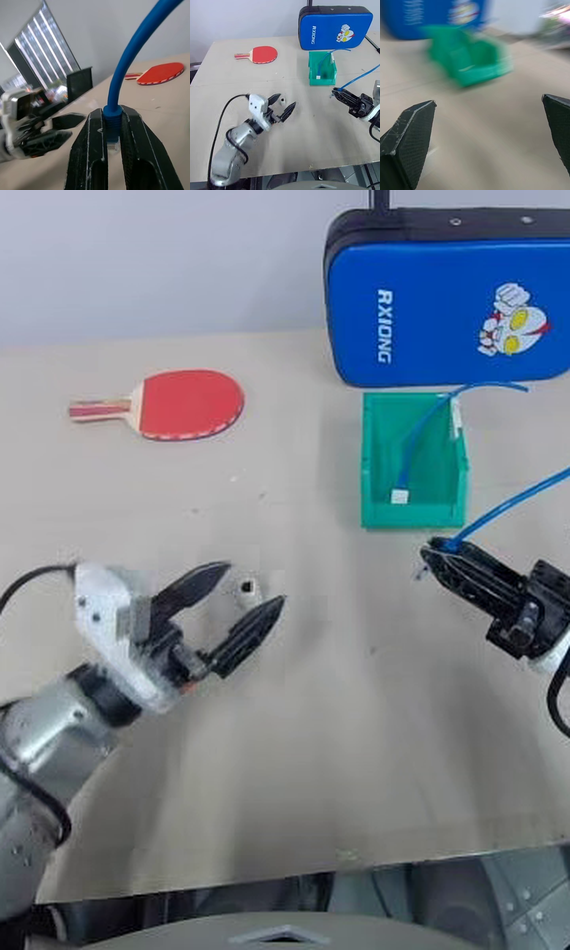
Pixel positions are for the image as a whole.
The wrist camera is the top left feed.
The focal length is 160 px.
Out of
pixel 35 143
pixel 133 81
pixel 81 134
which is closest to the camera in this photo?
pixel 81 134

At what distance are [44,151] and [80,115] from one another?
84 millimetres

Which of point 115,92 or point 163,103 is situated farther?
point 163,103

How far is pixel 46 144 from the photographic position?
249 millimetres

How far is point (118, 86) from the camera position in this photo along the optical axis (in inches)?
2.97

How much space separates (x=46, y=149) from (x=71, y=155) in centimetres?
21.1

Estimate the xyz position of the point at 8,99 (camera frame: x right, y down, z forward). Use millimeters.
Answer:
(-139, 8, 250)

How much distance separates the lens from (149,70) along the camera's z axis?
60.2 cm

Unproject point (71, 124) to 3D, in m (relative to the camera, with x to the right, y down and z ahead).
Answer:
(-0.042, 0.053, 0.283)

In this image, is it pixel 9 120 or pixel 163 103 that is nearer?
pixel 9 120

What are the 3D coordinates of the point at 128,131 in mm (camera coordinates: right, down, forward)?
(15, 16, 70)

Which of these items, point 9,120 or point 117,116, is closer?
point 117,116

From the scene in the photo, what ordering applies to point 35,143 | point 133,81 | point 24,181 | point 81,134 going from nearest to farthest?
point 81,134 < point 35,143 < point 24,181 < point 133,81

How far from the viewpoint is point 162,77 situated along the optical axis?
492 mm

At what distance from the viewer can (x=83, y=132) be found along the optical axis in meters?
0.073

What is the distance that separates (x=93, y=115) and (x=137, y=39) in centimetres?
4.3

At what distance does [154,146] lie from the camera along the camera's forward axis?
6.3cm

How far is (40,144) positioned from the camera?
25.0 cm

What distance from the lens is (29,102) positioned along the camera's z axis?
0.917ft

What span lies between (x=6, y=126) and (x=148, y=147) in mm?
258

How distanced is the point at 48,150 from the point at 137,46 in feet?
0.784

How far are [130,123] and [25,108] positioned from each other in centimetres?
24.5

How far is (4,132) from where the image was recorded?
0.929 feet
